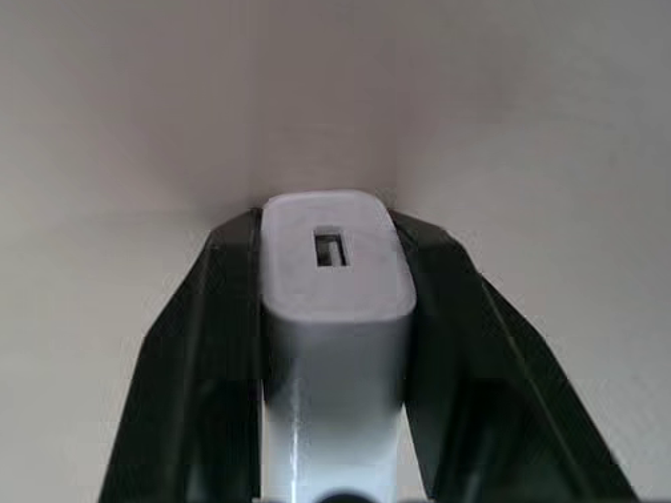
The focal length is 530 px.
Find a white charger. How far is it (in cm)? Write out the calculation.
Pixel: (336, 277)
Edge pixels: (268, 349), (406, 347)
Apparent size = sqrt((406 - 268)^2 + (349 - 347)^2) = 138 px
Physical size: about 1.9 cm
Distance from the camera = focal length * physical size / apparent size = 530 * 1.9 / 138 = 7.3 cm
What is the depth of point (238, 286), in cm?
7.1
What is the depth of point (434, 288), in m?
0.07
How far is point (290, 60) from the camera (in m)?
0.09
